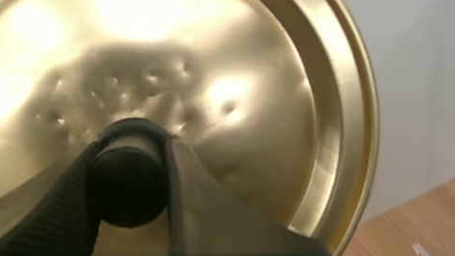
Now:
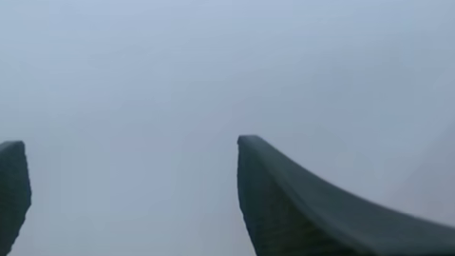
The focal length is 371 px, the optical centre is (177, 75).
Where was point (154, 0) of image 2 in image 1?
out of view
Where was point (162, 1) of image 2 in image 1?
out of view
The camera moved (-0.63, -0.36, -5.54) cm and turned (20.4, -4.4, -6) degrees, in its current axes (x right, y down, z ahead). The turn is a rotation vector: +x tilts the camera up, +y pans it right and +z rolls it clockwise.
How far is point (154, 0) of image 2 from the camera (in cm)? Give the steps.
In image 1: out of view, so can't triangulate
Estimated depth ≈ 31.0 cm
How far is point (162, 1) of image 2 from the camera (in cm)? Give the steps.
In image 1: out of view, so can't triangulate
Estimated depth ≈ 31.1 cm
